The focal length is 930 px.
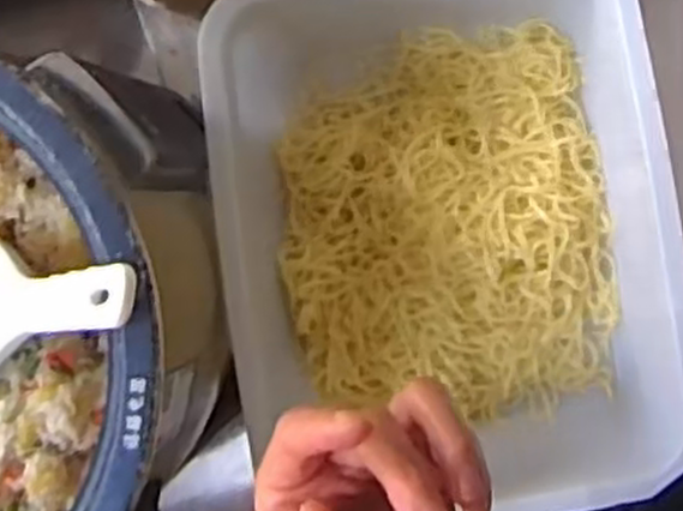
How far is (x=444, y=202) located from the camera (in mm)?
623

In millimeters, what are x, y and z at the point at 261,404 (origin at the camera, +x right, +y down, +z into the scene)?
(-43, 84, 568)

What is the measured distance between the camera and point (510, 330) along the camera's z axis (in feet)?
2.057

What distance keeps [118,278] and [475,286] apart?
27.3 cm

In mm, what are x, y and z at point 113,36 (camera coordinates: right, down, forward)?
(-178, -175, 754)

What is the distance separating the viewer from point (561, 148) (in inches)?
24.81

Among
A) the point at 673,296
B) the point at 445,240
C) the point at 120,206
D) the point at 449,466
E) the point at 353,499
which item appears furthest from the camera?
the point at 445,240

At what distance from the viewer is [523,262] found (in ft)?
2.022

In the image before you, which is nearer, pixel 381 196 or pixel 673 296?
pixel 673 296

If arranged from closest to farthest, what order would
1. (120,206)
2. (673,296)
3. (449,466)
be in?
(449,466)
(120,206)
(673,296)

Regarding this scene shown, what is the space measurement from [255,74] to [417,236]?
0.493 feet

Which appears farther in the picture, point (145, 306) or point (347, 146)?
point (347, 146)

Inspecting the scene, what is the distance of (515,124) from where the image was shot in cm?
62.5

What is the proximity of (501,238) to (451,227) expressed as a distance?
0.033 meters

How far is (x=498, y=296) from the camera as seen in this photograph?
2.032 feet

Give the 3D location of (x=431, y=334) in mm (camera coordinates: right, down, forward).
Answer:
(61, 51, 621)

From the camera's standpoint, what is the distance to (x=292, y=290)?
62.9 cm

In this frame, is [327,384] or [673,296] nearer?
[673,296]

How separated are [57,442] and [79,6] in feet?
1.222

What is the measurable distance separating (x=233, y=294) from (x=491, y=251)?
0.169 meters

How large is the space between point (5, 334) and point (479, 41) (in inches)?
13.86

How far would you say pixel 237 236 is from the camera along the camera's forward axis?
56.0 centimetres

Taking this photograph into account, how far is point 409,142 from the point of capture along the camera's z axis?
0.632m
